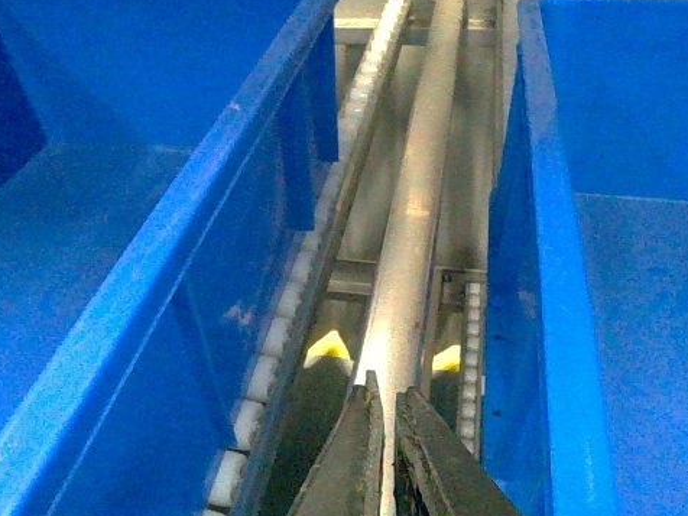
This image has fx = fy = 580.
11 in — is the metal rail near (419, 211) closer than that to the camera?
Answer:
No
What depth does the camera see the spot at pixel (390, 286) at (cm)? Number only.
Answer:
41.4
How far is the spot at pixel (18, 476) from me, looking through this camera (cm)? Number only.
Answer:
14.6
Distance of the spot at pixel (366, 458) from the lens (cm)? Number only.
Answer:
7.7
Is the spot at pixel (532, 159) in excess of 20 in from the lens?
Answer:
No
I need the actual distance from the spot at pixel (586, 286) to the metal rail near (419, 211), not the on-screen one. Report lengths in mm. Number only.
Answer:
285
